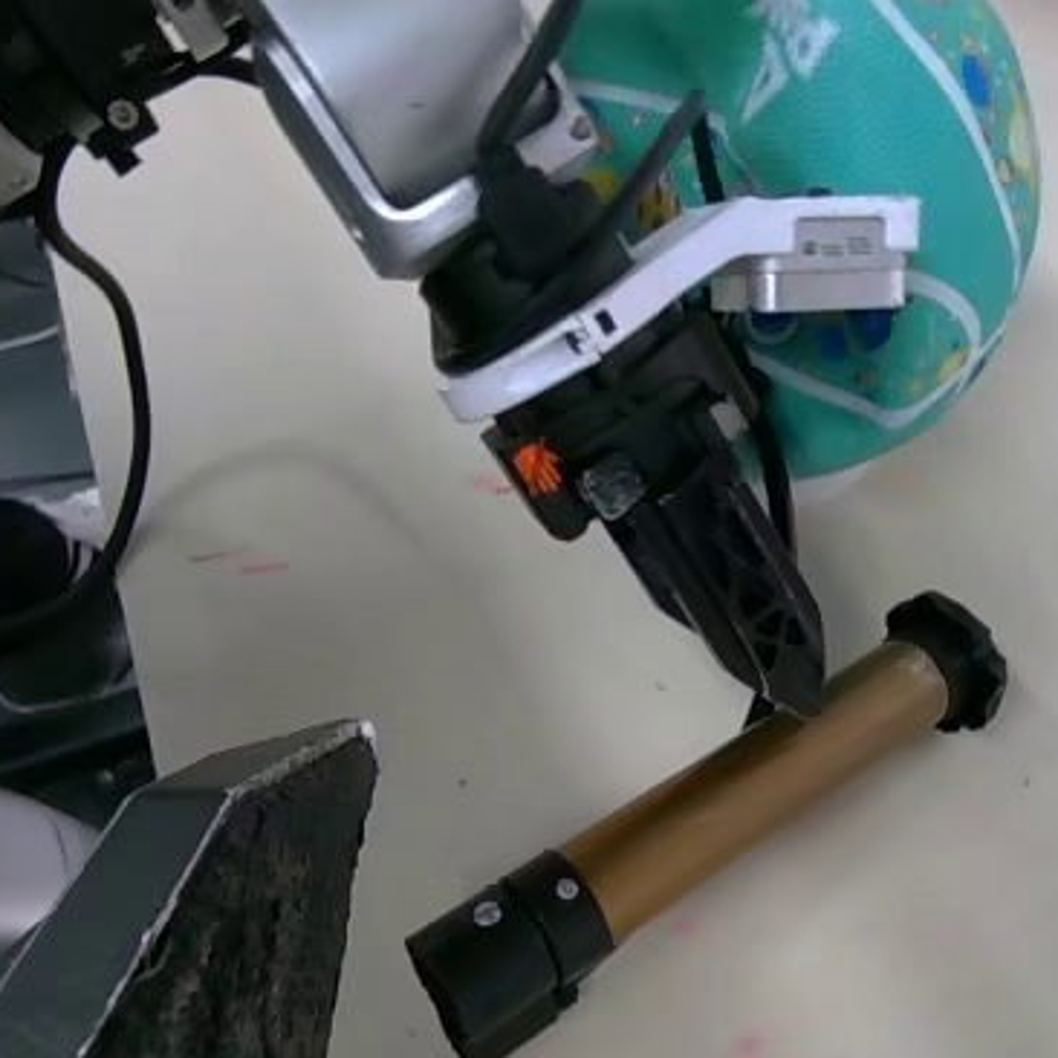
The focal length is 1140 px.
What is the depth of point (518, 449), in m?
0.256
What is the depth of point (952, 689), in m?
0.317
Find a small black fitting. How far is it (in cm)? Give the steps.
Position in the image: (926, 620)
Endpoints: (918, 595), (987, 722)
Span in the image = sqrt((987 - 918)^2 + (722 - 595)^2) = 145 px
True span: about 4.1 cm
Depth = focal length * true span / span in the image = 1140 * 4.1 / 145 = 32.2 cm
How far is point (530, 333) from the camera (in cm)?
23.4
